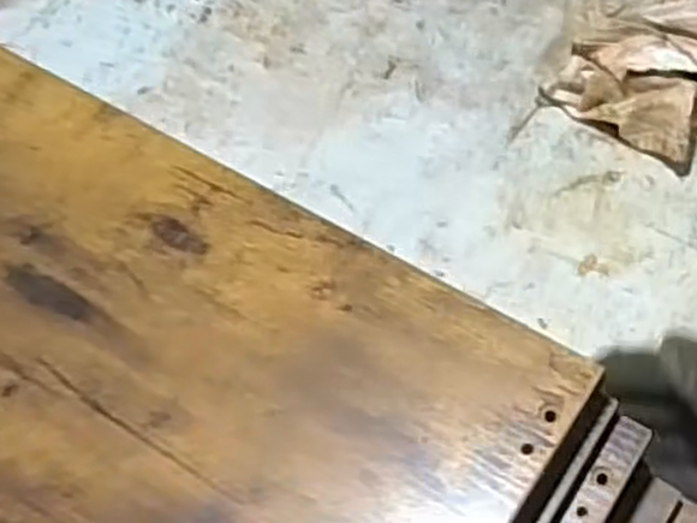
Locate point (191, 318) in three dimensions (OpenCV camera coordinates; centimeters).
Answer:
(-6.0, 2.2, 37.4)

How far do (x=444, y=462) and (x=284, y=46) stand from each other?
0.414 meters

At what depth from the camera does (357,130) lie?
23.71 inches

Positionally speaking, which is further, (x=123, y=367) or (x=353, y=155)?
(x=353, y=155)

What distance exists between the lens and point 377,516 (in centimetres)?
31.4

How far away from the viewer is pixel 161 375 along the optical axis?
0.363 m

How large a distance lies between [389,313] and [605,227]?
21.9 cm

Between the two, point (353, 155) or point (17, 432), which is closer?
point (17, 432)

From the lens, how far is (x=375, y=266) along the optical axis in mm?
368

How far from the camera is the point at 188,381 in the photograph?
1.180 ft

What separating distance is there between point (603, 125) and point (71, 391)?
35.4cm

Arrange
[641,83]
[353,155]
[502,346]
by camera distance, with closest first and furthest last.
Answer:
[502,346], [641,83], [353,155]

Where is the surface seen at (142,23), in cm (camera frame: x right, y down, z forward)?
(-14.8, -17.8, 70.1)

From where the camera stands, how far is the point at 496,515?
305 mm

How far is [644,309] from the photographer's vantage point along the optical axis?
485 mm

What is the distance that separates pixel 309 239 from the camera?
381 mm

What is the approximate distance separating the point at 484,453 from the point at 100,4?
1.766 feet

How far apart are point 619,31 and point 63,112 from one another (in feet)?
1.090

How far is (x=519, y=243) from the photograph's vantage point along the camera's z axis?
0.528 m

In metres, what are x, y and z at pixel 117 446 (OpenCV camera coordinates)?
(-0.083, 0.068, 0.353)

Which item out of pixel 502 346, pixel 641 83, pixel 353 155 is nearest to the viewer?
pixel 502 346

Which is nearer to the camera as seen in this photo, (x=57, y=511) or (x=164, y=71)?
(x=57, y=511)

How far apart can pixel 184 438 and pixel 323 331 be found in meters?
0.064
